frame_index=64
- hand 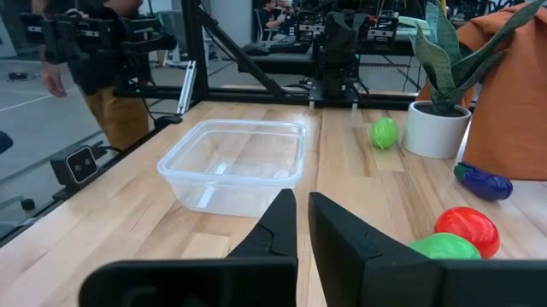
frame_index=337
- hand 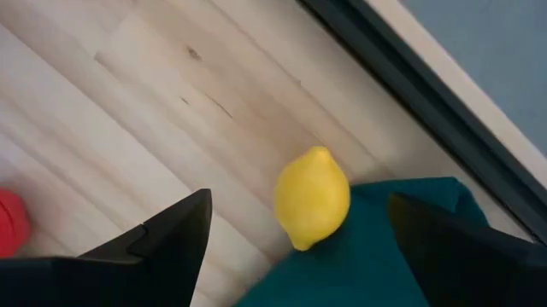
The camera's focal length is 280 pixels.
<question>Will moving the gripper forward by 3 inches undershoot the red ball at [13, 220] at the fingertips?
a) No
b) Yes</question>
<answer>a)</answer>
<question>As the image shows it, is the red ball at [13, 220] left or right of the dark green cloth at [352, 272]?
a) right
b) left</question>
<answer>b)</answer>
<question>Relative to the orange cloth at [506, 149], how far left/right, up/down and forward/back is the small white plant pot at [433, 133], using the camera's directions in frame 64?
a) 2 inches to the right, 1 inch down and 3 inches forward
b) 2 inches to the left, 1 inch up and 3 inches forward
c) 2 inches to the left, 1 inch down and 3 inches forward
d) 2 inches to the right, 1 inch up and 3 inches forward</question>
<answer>b)</answer>
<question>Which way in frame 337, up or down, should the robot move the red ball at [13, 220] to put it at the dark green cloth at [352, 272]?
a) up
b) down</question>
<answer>b)</answer>
